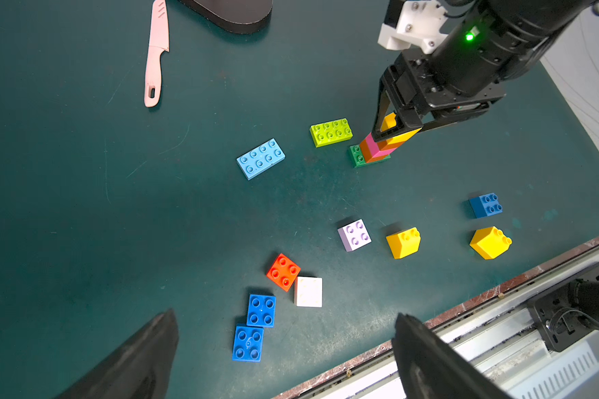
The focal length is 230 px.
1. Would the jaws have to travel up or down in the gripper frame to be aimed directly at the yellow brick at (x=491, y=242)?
down
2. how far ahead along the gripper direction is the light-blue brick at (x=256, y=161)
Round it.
approx. 0.25m
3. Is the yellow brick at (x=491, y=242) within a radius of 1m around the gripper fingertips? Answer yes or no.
yes
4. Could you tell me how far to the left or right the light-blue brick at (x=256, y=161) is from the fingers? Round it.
0.04m to the left
